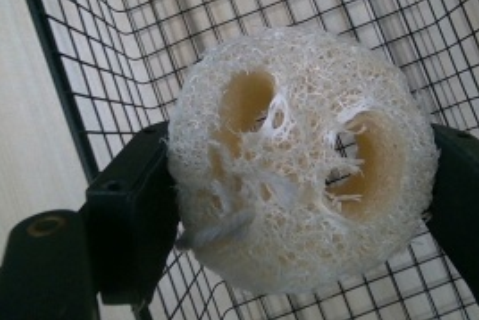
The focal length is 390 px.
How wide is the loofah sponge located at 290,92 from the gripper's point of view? 5.2 centimetres.
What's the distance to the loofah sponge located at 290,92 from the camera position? 7.4 centimetres.
